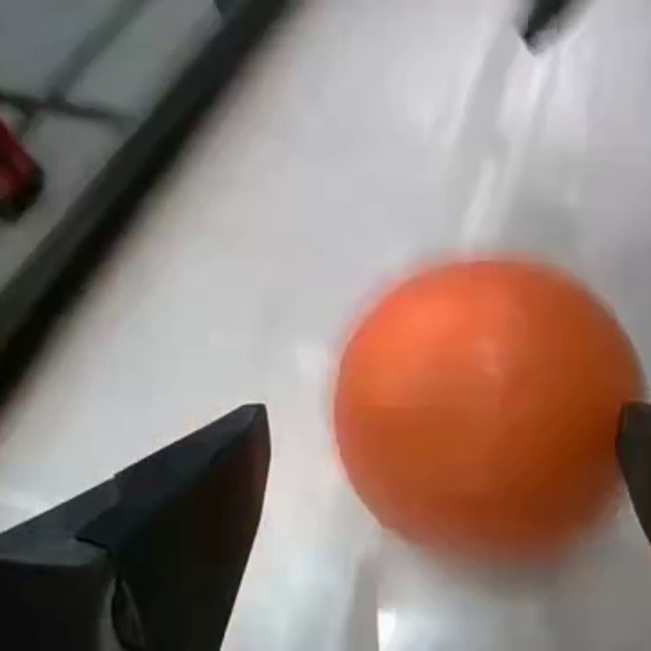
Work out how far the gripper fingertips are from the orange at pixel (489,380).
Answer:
Around 14 millimeters to the orange at pixel (489,380).
